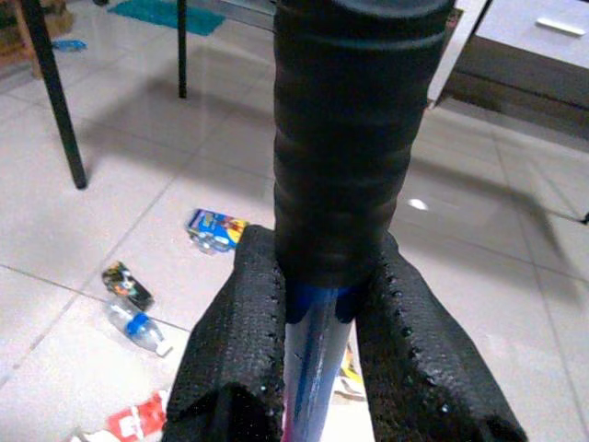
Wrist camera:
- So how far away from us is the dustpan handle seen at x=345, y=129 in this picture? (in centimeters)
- The camera is separated from the dustpan handle seen at x=345, y=129 by 5.8 centimeters.
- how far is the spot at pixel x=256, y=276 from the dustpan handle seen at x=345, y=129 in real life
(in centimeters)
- The dustpan handle seen at x=345, y=129 and the spot at pixel x=256, y=276 sit about 3.2 centimeters from each other.
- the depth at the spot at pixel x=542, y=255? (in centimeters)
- The distance between the lens and the spot at pixel x=542, y=255 is 113.4 centimeters.
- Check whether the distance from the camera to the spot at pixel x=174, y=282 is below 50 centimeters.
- no
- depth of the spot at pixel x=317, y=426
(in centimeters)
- The z-distance from the camera to the spot at pixel x=317, y=426 is 12.3 centimeters.
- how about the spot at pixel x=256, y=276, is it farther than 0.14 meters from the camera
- no
